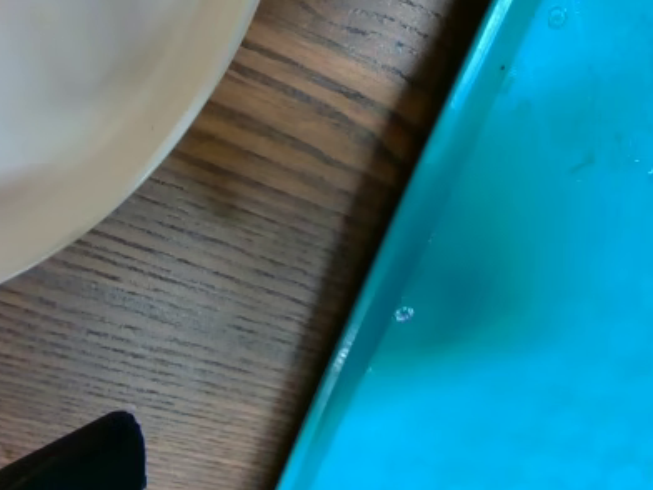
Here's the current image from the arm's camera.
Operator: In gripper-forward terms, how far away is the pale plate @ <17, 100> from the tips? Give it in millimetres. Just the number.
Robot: 37
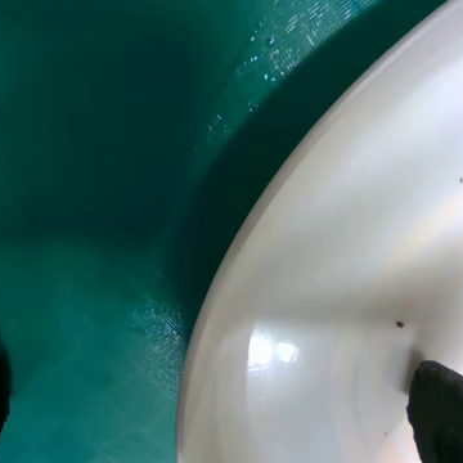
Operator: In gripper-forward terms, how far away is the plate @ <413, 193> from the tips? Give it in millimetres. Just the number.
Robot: 12
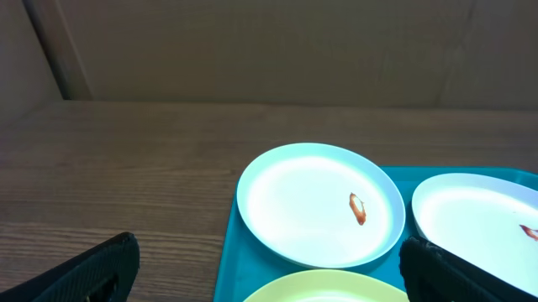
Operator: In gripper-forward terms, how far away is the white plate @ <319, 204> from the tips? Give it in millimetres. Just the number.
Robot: 194
